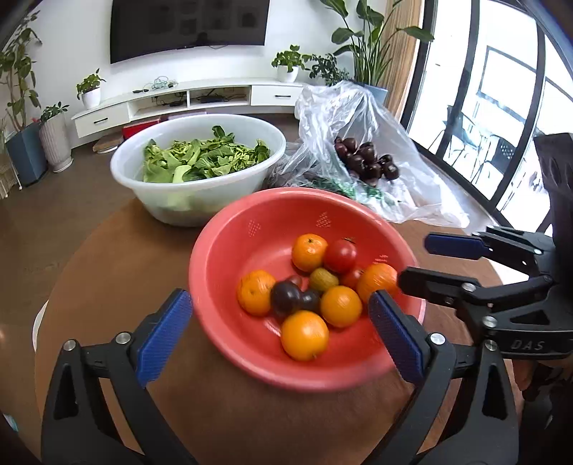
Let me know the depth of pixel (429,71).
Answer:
Around 154 centimetres.
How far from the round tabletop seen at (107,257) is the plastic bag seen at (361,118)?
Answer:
Around 43 centimetres.
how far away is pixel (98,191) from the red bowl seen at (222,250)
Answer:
Around 138 centimetres.
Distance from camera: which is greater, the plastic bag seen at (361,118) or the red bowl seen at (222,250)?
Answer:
The plastic bag.
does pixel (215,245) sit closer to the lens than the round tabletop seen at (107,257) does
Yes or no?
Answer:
Yes.
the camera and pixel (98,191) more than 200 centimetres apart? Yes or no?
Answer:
No.
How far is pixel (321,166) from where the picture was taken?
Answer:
Around 26 centimetres.
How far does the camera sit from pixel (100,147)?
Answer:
Around 132 centimetres.
